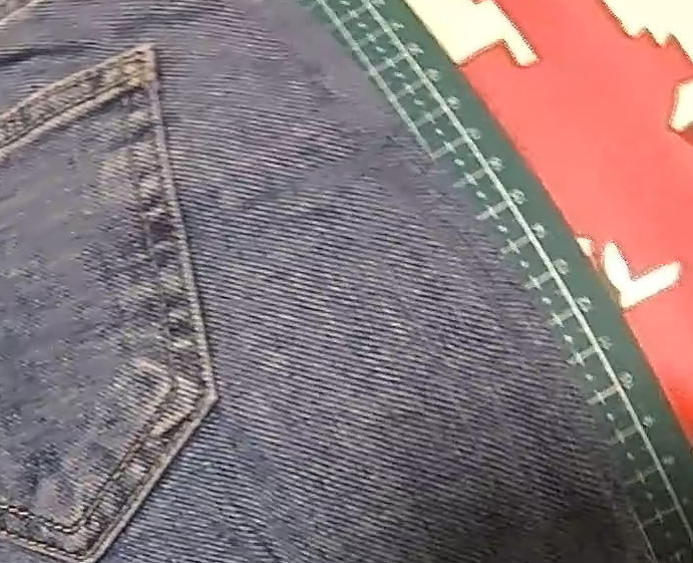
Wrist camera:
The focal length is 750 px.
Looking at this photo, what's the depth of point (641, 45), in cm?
17.9 cm
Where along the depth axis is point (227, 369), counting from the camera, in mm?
165 mm
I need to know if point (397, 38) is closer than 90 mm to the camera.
no
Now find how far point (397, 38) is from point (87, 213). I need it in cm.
9.3 cm
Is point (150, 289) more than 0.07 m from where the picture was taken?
yes
